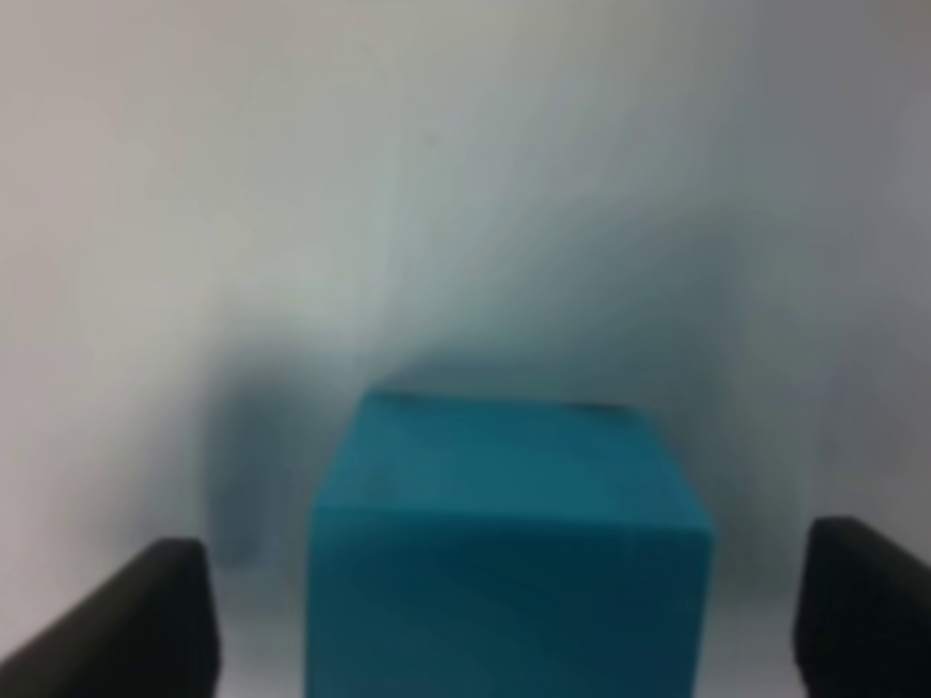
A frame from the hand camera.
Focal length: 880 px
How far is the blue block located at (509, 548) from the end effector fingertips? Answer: 31mm
